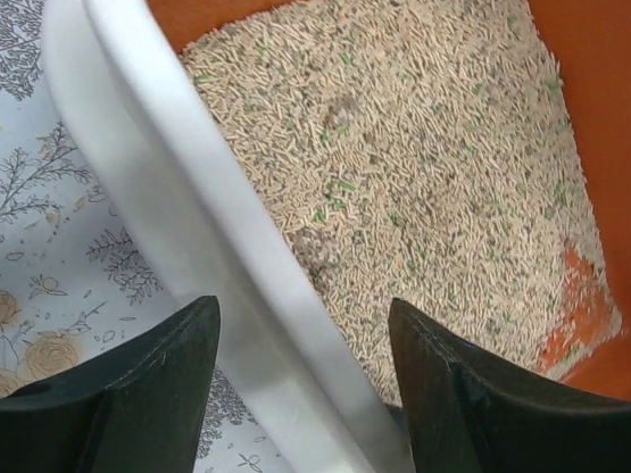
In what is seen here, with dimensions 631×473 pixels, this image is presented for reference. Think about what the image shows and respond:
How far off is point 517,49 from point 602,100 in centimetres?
6.0

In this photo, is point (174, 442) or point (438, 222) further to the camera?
point (438, 222)

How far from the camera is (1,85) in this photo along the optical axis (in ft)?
0.762

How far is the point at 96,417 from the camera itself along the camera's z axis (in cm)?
6.3

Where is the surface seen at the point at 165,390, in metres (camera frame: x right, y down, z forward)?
(-0.032, 0.033, 0.094)

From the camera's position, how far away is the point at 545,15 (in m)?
0.277

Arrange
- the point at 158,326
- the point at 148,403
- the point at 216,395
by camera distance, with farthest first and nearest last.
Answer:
the point at 216,395 → the point at 158,326 → the point at 148,403

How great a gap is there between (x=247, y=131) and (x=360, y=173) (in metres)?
0.069

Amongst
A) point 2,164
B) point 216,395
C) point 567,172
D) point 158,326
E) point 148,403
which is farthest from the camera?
point 567,172

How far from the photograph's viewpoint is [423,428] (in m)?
0.108

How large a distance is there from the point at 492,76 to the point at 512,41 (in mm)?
25

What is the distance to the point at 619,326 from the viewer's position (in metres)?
0.335

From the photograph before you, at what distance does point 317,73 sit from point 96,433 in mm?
221

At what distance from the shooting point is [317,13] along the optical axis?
0.245 m

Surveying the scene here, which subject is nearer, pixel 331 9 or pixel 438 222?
pixel 331 9

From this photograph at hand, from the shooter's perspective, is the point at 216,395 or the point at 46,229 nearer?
the point at 46,229

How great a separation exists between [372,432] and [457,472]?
0.048m

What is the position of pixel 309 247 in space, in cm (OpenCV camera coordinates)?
(-0.3, 0.6, 25.4)

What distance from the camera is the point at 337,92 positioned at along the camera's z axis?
0.826 ft

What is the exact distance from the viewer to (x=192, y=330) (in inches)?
4.58

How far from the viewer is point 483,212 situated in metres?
0.288

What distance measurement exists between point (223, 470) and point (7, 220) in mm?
200

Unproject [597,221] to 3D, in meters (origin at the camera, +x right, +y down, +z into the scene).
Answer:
(0.199, -0.011, 0.316)
